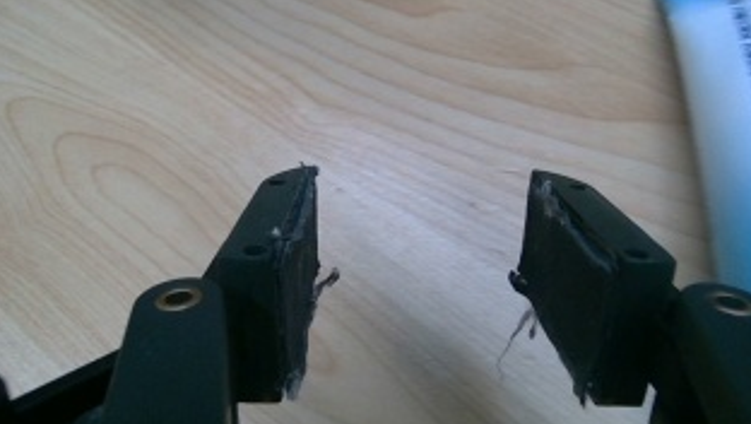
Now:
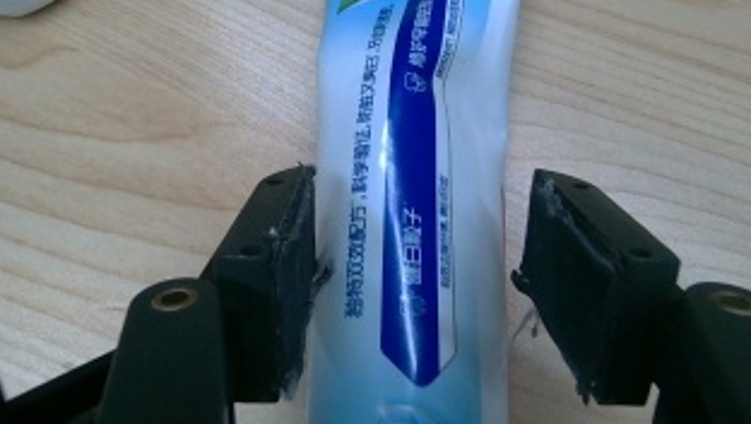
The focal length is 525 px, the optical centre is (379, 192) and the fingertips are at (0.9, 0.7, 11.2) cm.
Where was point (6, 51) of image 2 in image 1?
[409, 6]
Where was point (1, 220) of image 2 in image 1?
[412, 104]
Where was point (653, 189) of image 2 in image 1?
out of view
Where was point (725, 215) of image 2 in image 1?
out of view
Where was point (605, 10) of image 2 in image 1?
out of view
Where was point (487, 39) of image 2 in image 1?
out of view
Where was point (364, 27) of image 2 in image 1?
out of view
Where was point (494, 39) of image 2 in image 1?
out of view
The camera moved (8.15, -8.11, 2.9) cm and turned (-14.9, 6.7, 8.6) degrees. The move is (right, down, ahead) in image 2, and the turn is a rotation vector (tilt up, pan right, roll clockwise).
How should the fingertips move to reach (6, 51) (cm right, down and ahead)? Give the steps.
In image 1: (409, 6)
Lens distortion: small
Without the rotation = (409, 6) rotated by (14.9, -6.7, -8.6) degrees = (304, -166)
Shift in x = 304 - 6 = 298 px
Pixels from centre = 304 - 379 = -75 px
Depth = (focal length * move right - pixels from centre * move ahead) / shift = (525 * 8.15 - (-75) * 2.9) / 298 = (4278.75 - (-217.5)) / 298 = 4496.25 / 298 = 15.1 cm
Right of the camera ≈ -10.9 cm
Down from the camera ≈ -4.1 cm
Offset = (right, down, depth) - fingertips = (-10.9, -4.1, 15.1) - (0.9, 0.7, 11.2) = (-11.8, -4.8, 3.9) cm
Between the fingers? no
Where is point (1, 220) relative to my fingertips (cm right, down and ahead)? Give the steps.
In image 1: (412, 104)
Lens distortion: small
Without the rotation = (412, 104) rotated by (14.9, -6.7, -8.6) degrees = (325, -46)
Shift in x = 325 - 1 = 324 px
Pixels from centre = 325 - 379 = -54 px
Depth = (focal length * move right - pixels from centre * move ahead) / shift = (525 * 8.15 - (-54) * 2.9) / 324 = (4278.75 - (-156.6)) / 324 = 4435.35 / 324 = 13.7 cm
Right of the camera = (x - centre x) * depth / focal length = (1 - 379) * 13.7 / 525 = -9.9 cm
Down from the camera = (y - centre y) * depth / focal length = (220 - 192) * 13.7 / 525 = 0.7 cm
Offset = (right, down, depth) - fingertips = (-9.9, 0.7, 13.7) - (0.9, 0.7, 11.2) = (-10.8, 0.0, 2.5) cm
Between the fingers? no
